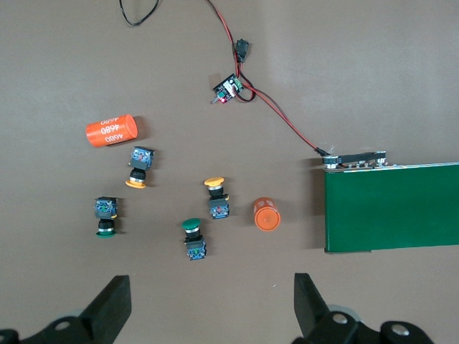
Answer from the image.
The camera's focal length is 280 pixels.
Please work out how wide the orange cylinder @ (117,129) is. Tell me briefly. Around 44 mm, I'd say.
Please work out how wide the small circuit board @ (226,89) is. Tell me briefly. Around 33 mm, I'd say.
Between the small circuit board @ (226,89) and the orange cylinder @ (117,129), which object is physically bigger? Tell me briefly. I think the orange cylinder.
